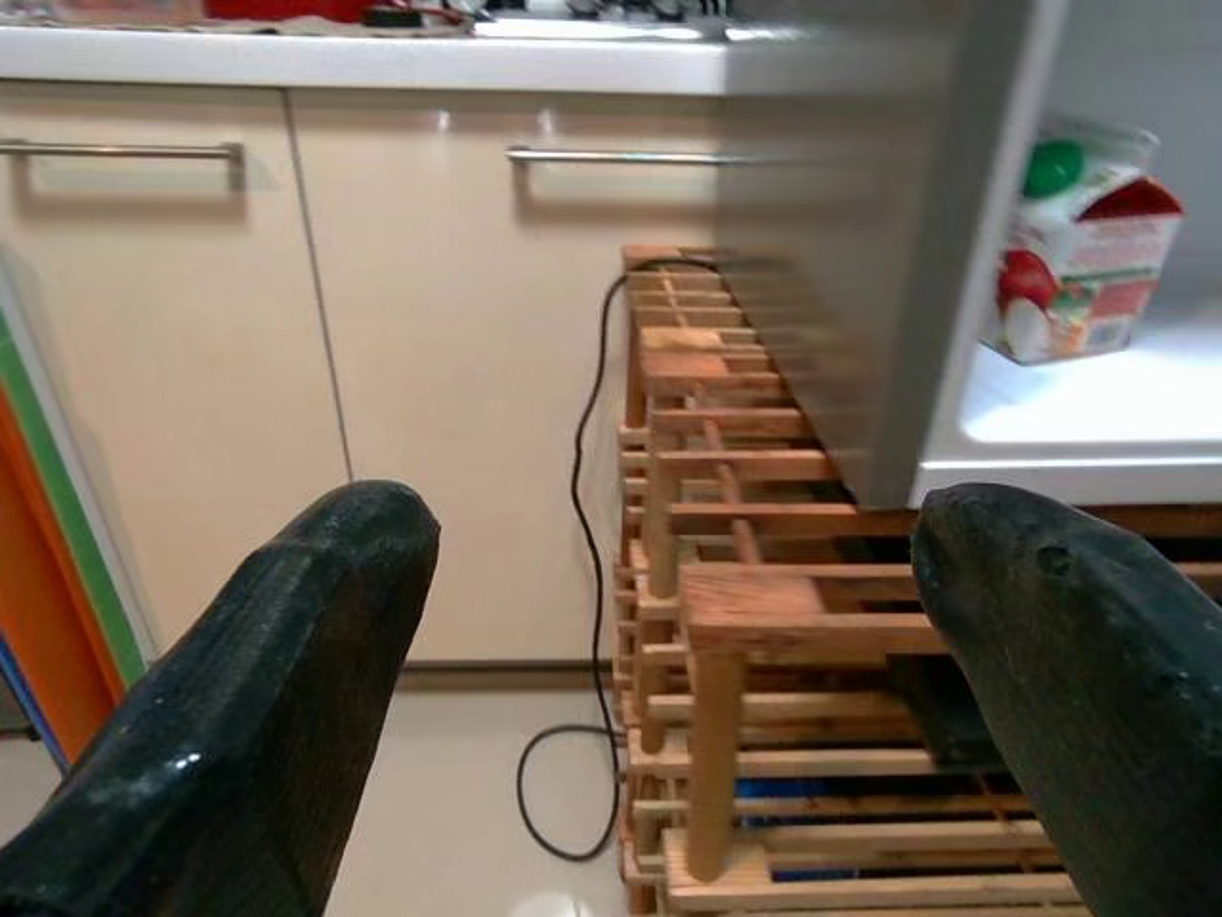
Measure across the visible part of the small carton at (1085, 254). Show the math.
Physical span ≈ 10.9 cm
Edges: (1052, 360), (1124, 131)
Span in the image = √((1124 - 1052)² + (360 - 131)²) = 240 px
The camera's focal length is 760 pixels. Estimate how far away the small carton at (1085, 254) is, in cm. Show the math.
Distance from the camera = focal length · physical span / span in the image = 760 · 10.9 / 240 = 34.5 cm
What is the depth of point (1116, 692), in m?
0.066
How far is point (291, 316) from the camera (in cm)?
74.7
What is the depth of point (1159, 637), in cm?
6.3
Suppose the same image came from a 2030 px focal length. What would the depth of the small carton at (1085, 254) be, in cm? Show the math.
Distance from the camera = focal length · physical span / span in the image = 2030 · 10.9 / 240 = 92.2 cm
